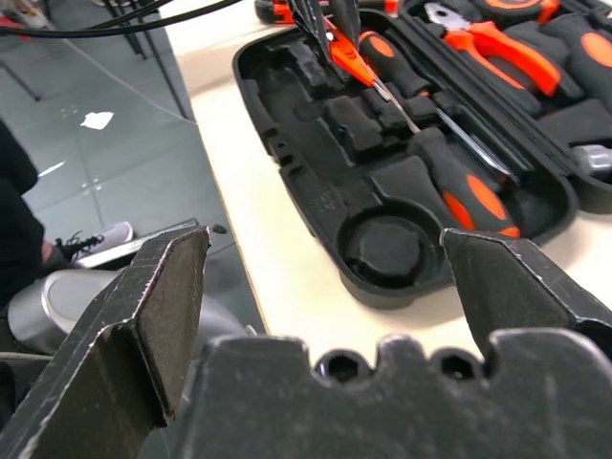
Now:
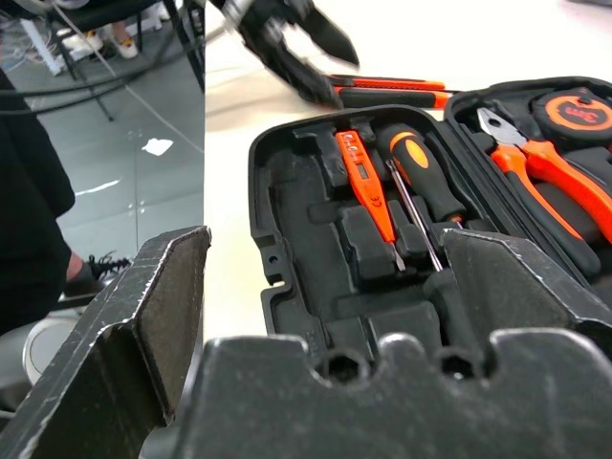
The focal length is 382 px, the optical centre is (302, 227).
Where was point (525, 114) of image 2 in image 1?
[466, 3]
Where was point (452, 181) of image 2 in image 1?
[415, 65]
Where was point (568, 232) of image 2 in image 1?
[513, 86]
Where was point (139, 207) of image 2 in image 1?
[94, 185]
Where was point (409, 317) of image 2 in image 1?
[402, 169]
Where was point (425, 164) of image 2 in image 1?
[390, 54]
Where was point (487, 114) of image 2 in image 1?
[433, 7]
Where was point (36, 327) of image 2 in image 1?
[48, 280]
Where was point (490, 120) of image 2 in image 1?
[437, 12]
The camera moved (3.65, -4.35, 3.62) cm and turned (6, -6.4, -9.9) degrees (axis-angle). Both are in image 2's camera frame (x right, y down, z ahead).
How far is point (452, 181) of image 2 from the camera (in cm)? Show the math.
In image 1: (415, 65)
Lens distortion: small
Corrected for the turn = (415, 65) rotated by (-6, 6.4, 9.9) degrees = (481, 130)
Shift in y = 130 − 181 = -51 px
Pixels from centre = 130 − 227 = -97 px
Depth = (focal length × move down − pixels from centre × move ahead) ÷ shift = (382 × (-4.35) − (-97) × 3.62) ÷ (-51) = (-1661.7 − (-351.14)) ÷ (-51) = -1310.56 ÷ (-51) = 25.7 cm
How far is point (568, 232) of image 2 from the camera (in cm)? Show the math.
In image 1: (513, 86)
Lens distortion: small
Corrected for the turn = (513, 86) rotated by (-6, 6.4, 9.9) degrees = (585, 164)
Shift in y = 164 − 232 = -68 px
Pixels from centre = 164 − 227 = -63 px
Depth = (focal length × move down − pixels from centre × move ahead) ÷ shift = (382 × (-4.35) − (-63) × 3.62) ÷ (-68) = (-1661.7 − (-228.06)) ÷ (-68) = -1433.64 ÷ (-68) = 21.1 cm
